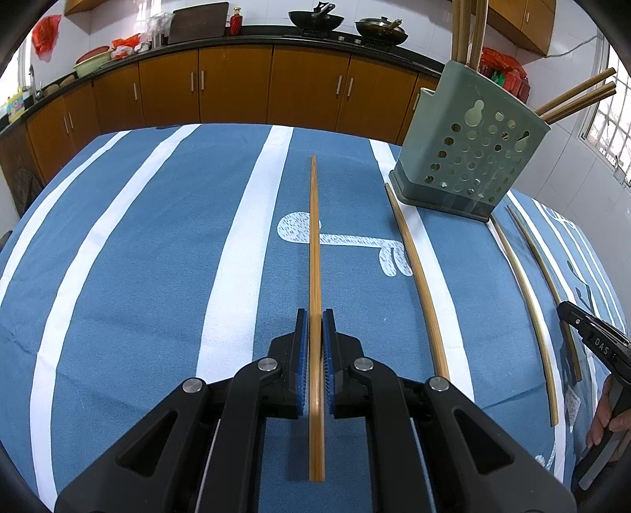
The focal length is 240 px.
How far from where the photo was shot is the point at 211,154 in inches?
8.87

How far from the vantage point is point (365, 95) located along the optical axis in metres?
1.059

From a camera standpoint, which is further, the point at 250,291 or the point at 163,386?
the point at 250,291

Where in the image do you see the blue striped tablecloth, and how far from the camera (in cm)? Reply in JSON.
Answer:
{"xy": [138, 257], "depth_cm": 13.6}

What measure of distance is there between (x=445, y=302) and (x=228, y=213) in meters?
0.171

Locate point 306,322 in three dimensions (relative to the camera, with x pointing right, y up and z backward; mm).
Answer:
(-4, -30, -107)

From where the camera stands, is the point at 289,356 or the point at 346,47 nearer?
the point at 289,356

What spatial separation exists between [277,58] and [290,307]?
4.071ft

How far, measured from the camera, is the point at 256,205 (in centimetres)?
18.5

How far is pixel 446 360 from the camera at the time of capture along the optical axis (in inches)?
4.86

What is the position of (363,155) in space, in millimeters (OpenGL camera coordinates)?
(59, 120, -269)

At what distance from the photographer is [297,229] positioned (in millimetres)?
175

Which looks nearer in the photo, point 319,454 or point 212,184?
point 319,454

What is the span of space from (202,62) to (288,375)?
1.365 m

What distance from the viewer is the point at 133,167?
0.199m

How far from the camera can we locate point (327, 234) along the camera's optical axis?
17.5cm

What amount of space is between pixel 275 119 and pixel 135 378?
1328 millimetres

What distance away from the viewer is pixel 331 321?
10.5cm
